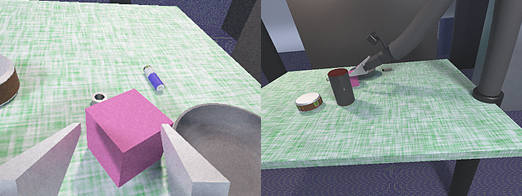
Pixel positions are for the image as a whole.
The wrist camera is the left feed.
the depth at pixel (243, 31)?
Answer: ~74.0 cm.
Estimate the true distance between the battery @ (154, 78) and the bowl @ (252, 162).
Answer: ~16.3 cm.
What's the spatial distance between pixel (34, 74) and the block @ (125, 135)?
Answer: ~20.4 cm.
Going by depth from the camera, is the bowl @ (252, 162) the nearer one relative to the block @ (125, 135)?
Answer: No.
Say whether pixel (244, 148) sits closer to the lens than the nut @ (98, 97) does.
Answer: Yes.
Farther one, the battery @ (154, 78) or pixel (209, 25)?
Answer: Pixel (209, 25).
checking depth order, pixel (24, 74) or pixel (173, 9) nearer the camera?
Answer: Pixel (24, 74).
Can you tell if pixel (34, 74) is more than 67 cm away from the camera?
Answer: No.
